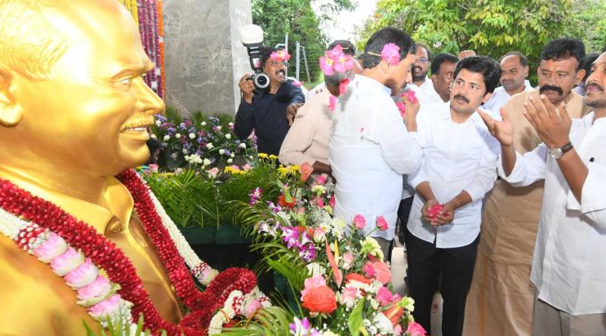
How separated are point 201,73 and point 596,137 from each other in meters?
4.80

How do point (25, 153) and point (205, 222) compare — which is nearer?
point (25, 153)

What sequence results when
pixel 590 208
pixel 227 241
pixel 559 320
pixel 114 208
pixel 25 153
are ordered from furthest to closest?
pixel 227 241 > pixel 559 320 > pixel 590 208 > pixel 114 208 > pixel 25 153

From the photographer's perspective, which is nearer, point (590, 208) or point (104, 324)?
point (104, 324)

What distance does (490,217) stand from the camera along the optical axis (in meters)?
3.55

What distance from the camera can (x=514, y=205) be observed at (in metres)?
3.34

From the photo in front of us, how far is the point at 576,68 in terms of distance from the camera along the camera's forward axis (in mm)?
3292

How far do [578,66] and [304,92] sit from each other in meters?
3.06

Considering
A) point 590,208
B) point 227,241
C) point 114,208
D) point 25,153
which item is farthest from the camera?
point 227,241

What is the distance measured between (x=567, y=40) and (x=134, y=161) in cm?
342

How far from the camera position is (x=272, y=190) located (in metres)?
3.29

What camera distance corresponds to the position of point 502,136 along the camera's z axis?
8.62ft

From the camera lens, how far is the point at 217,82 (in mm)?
5927

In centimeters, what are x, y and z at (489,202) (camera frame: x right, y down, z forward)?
(157, 29, 357)

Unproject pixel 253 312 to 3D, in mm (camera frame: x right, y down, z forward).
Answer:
(-167, 511, 1599)

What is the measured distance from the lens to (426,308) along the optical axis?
3387 mm

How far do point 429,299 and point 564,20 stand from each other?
11102 millimetres

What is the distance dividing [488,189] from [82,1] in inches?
113

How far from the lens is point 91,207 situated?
1260 millimetres

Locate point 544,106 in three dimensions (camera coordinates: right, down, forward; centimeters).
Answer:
(116, -29, 202)

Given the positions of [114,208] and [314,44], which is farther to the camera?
[314,44]

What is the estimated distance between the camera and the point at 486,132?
3.17 metres

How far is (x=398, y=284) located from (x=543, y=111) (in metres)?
3.08
